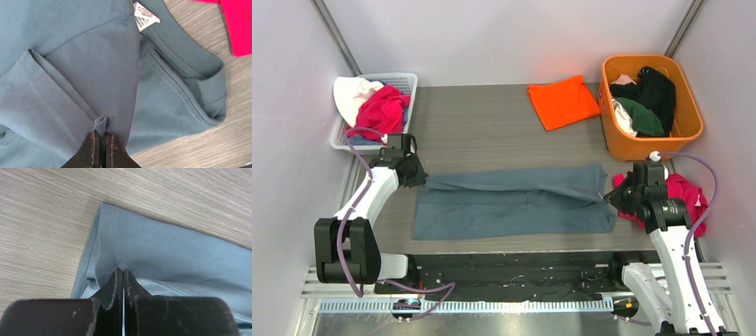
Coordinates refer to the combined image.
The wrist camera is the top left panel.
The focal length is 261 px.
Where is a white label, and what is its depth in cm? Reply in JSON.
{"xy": [145, 17], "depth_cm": 25.2}
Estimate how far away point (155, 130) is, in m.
0.282
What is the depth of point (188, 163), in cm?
28.3
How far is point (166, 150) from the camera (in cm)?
28.8
